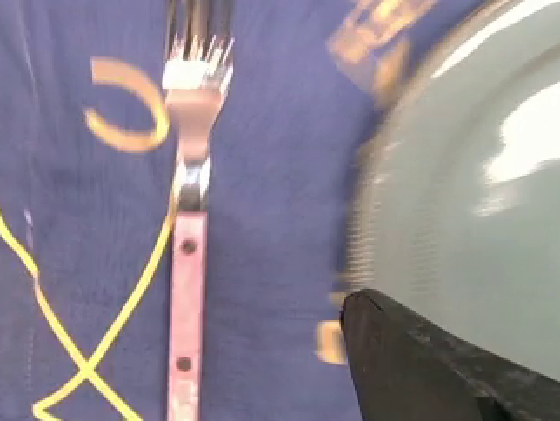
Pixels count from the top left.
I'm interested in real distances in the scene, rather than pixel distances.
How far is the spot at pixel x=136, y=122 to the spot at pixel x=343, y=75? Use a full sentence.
The 3D distance between the spot at pixel x=136, y=122 and the spot at pixel x=343, y=75 comes to 3.1 inches.
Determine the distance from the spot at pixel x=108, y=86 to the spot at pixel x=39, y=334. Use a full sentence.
The spot at pixel x=39, y=334 lies at a distance from the spot at pixel x=108, y=86 of about 4.0 inches.
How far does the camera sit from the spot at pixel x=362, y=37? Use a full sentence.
The spot at pixel x=362, y=37 appears at a camera distance of 10.2 inches.
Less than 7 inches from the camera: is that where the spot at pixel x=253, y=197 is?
nope
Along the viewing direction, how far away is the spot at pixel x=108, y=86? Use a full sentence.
The camera's distance to the spot at pixel x=108, y=86 comes out to 9.8 inches.
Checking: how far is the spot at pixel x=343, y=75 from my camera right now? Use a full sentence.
In this image, the depth of the spot at pixel x=343, y=75 is roughly 10.2 inches.
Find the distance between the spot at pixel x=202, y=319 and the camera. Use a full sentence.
The camera is separated from the spot at pixel x=202, y=319 by 10.1 inches.
